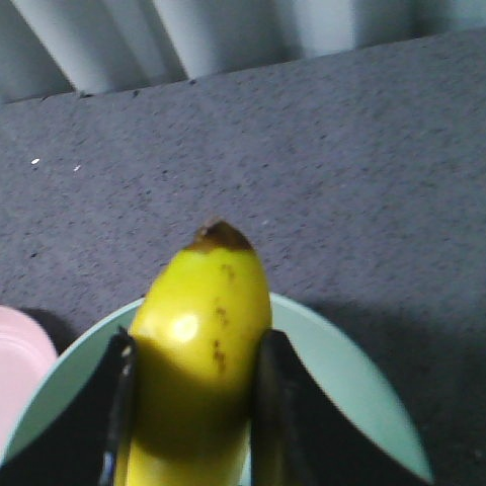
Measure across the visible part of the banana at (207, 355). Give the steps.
Actual size: about 2.4 cm
Endpoints: (138, 350), (255, 360)
Apparent size = sqrt((255 - 138)^2 + (360 - 350)^2) = 117 px
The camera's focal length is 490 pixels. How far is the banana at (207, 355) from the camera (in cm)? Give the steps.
Distance = focal length * actual size / apparent size = 490 * 2.4 / 117 = 10.1 cm
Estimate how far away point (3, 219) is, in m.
0.476
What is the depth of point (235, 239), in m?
0.108
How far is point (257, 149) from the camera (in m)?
0.404
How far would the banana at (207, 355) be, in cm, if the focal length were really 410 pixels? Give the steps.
Distance = focal length * actual size / apparent size = 410 * 2.4 / 117 = 8.4 cm
